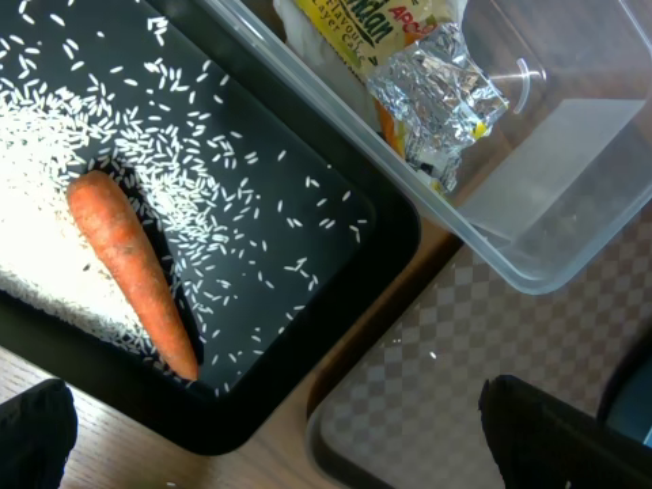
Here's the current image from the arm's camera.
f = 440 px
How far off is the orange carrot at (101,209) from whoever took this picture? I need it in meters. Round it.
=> 0.22
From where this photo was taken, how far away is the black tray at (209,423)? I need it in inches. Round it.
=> 11
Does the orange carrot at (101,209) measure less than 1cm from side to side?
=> no
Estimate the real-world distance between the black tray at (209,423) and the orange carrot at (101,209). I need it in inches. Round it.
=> 6
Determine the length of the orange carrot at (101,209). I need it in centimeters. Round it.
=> 13
